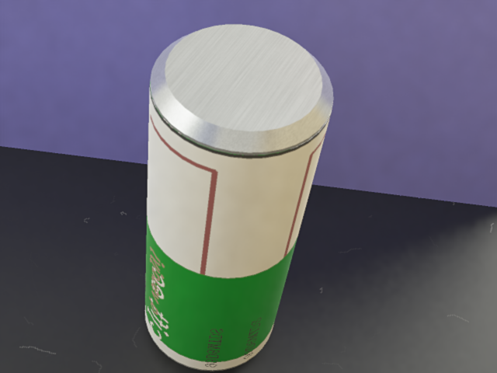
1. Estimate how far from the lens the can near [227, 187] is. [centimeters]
~21.5 centimeters.
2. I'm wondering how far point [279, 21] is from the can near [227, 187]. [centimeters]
~11.0 centimeters.
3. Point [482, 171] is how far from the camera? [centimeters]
~35.9 centimeters.
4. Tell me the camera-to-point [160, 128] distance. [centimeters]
~21.5 centimeters.
